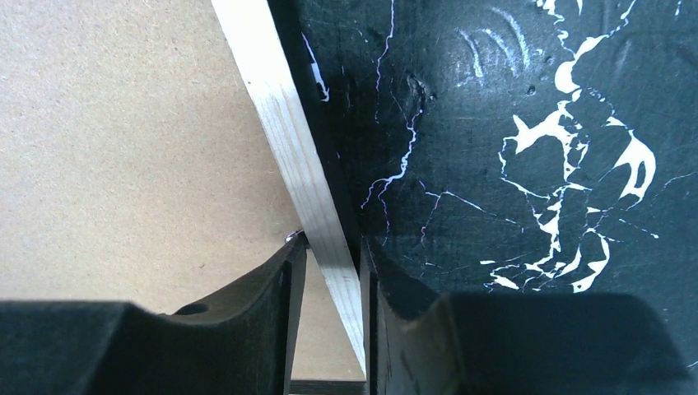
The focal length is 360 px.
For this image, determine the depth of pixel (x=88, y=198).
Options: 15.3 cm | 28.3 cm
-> 15.3 cm
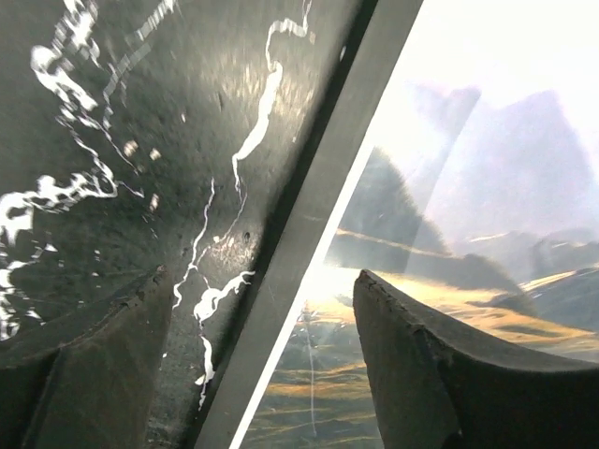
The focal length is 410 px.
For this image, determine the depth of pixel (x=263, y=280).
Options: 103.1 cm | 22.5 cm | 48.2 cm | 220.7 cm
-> 22.5 cm
